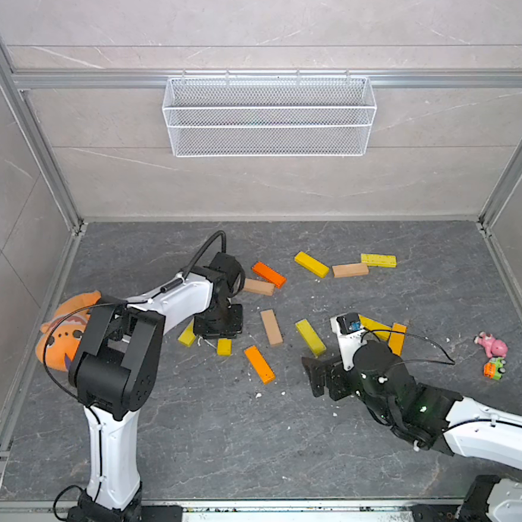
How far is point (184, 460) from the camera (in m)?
0.83
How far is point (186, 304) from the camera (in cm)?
65.8
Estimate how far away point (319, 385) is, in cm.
74.8
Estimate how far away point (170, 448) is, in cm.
84.2
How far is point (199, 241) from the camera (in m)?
1.19
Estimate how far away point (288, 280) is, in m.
1.09
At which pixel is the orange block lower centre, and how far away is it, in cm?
(263, 368), 93.7 cm
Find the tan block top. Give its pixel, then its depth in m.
(355, 268), 1.120 m
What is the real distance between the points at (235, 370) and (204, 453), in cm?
17.9
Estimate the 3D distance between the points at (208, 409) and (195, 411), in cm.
2.7
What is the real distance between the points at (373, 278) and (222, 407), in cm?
49.4
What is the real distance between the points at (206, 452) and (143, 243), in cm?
58.1
